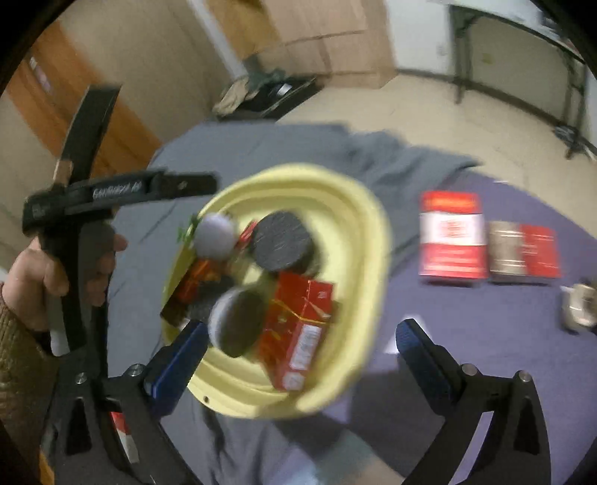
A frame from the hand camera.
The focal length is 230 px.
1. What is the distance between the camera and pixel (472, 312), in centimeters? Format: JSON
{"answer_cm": 24.1}
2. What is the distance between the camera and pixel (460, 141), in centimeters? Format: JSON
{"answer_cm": 89.5}
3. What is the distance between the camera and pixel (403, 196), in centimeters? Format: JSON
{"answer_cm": 33.9}
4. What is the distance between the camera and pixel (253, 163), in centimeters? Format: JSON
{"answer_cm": 54.4}
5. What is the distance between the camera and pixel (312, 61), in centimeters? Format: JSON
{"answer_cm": 150.1}
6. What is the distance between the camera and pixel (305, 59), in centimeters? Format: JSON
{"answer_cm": 151.8}
